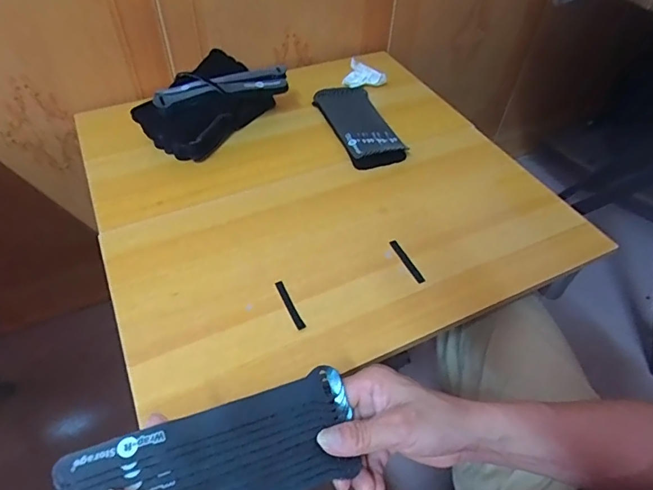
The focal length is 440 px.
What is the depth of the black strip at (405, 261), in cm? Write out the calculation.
Edges: (391, 240), (422, 283)
Real span ~ 6.5 cm
Apparent span = sqrt((422 - 391)**2 + (283 - 240)**2) = 53 px
Depth = focal length * real span / apparent span = 440 * 6.5 / 53 = 54.0 cm
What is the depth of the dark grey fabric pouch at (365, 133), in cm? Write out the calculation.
Edges: (333, 88), (385, 165)
Real span ~ 15.2 cm
Apparent span = sqrt((385 - 333)**2 + (165 - 88)**2) = 93 px
Depth = focal length * real span / apparent span = 440 * 15.2 / 93 = 71.9 cm
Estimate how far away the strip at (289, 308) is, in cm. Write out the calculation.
Edges: (277, 281), (302, 329)
Real span ~ 6.1 cm
Apparent span = sqrt((302 - 277)**2 + (329 - 281)**2) = 54 px
Depth = focal length * real span / apparent span = 440 * 6.1 / 54 = 49.7 cm
